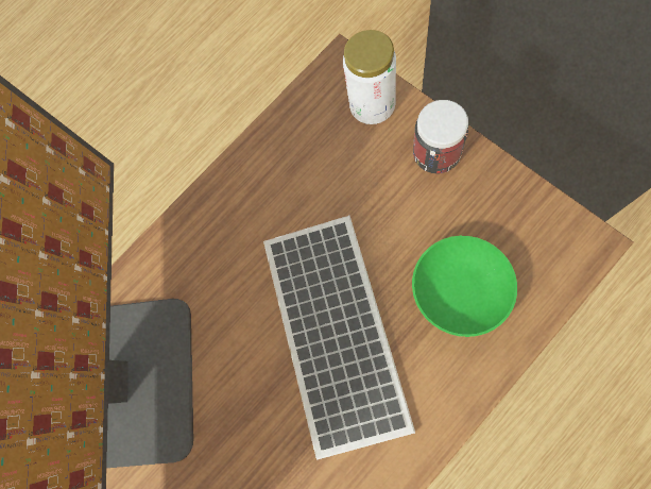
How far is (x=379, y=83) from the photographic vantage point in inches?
25.80

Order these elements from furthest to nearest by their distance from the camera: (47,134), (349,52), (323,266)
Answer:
(323,266)
(349,52)
(47,134)

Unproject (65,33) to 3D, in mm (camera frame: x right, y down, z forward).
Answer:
(-1005, -814, 1922)

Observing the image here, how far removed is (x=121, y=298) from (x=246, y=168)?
0.269 m

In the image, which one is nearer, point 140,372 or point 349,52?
point 349,52

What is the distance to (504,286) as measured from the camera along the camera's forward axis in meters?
0.656

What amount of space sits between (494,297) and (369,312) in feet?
0.546

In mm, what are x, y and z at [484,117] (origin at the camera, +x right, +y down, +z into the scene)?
(384, -306, 1207)

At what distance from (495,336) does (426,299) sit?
0.101 meters

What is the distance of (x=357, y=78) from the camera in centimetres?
65.1

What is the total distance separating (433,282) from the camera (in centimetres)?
68.4

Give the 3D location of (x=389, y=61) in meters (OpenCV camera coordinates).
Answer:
(0.081, -0.232, 0.633)

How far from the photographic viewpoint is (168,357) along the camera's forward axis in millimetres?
699

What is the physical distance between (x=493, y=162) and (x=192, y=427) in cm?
55.9

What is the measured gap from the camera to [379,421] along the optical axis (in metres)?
0.635

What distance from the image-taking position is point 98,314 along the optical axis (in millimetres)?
628

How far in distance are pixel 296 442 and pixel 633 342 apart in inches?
44.96

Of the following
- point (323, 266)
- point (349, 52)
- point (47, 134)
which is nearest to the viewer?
point (47, 134)

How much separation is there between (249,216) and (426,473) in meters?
0.424

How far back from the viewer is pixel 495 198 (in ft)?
2.322

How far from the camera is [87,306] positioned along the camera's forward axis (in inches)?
23.89

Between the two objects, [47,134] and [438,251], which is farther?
[438,251]
